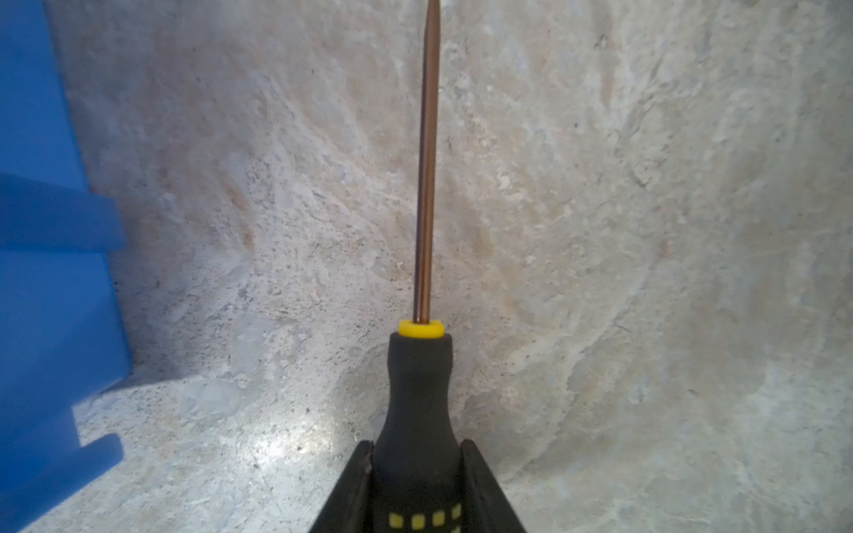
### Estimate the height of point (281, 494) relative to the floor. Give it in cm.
0.0

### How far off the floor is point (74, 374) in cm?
2.0

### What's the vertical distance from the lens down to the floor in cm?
10.4

